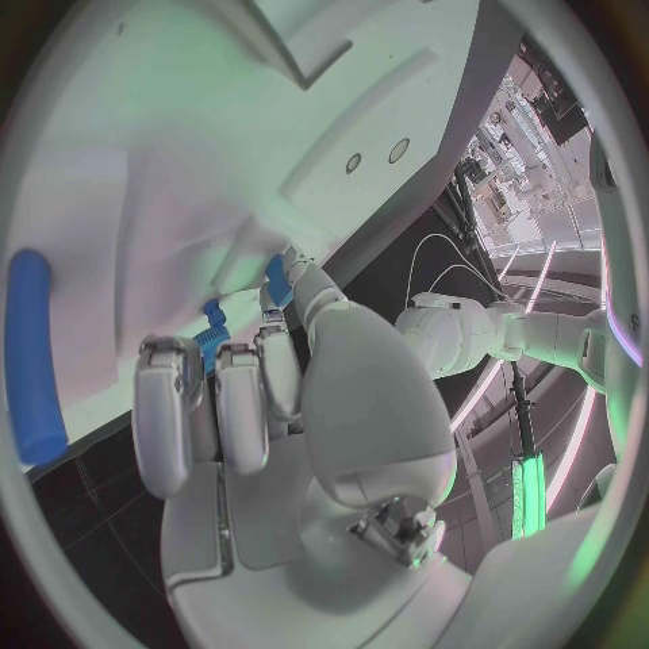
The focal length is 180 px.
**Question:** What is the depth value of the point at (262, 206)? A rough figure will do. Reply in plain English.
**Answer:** Roughly 9 centimeters.

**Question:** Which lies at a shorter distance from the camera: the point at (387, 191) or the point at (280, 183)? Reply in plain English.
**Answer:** The point at (280, 183), it seems.

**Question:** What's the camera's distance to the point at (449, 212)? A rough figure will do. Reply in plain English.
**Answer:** The point at (449, 212) sits about 54 centimeters away.

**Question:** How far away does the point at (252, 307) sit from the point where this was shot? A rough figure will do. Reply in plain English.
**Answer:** Approximately 20 centimeters.

